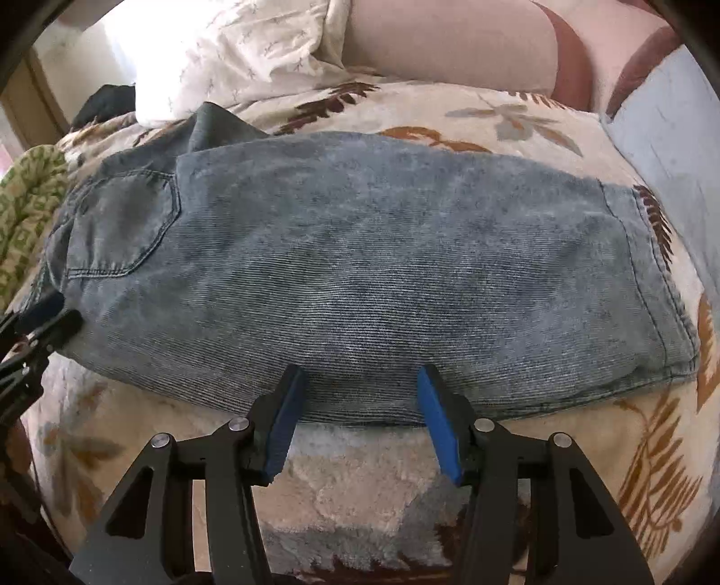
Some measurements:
depth to the pants at x=360, y=270 - 0.133 m
lens-to-pixel x=502, y=114 distance - 0.237 m
less depth (pixel x=281, y=427 vs pixel x=532, y=346) - pixel x=281, y=427
Euclidean distance pixel x=238, y=314 to the pants at x=360, y=270 - 0.066 m
sensor-to-pixel x=260, y=127 distance - 0.242 m
straight-line distance pixel x=260, y=127 to pixel x=281, y=427 - 0.290 m
pixel x=238, y=314 camera range - 0.131 m
